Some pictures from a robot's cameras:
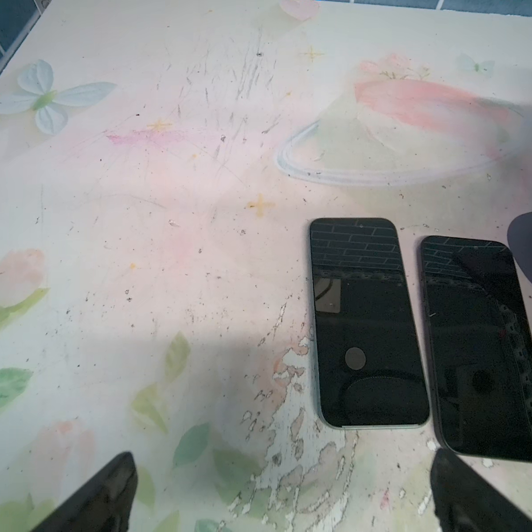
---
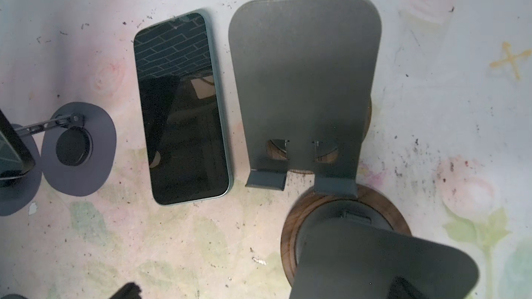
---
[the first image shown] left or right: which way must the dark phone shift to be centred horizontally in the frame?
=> left
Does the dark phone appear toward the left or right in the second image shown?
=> left
